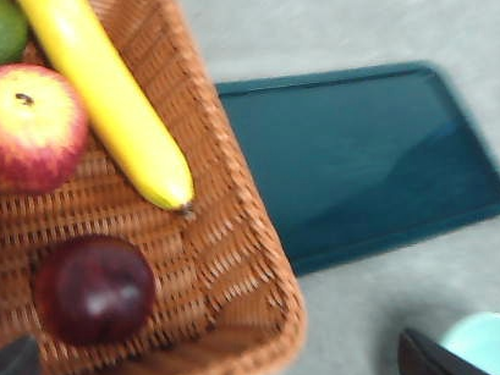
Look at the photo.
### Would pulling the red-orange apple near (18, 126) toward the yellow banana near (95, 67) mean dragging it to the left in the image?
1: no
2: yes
1

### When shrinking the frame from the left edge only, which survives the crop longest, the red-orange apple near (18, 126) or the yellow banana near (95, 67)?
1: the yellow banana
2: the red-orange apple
1

